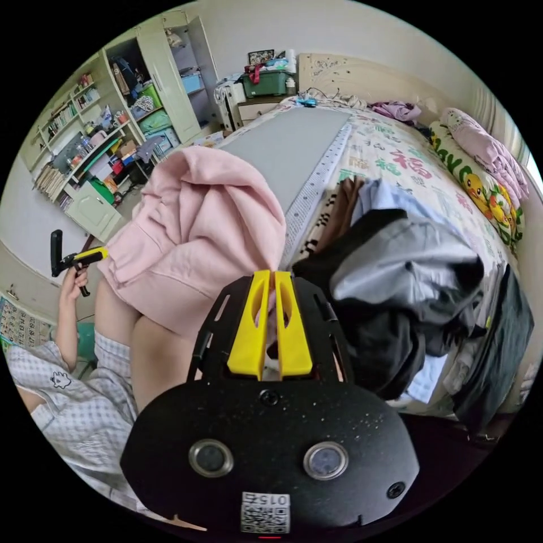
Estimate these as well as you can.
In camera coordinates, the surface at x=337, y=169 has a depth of 62.2cm.
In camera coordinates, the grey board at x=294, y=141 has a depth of 78.0cm.
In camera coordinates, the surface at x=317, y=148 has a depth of 71.9cm.
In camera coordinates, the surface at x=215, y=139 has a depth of 224.8cm.
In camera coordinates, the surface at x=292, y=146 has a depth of 74.8cm.
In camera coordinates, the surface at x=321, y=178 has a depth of 59.5cm.
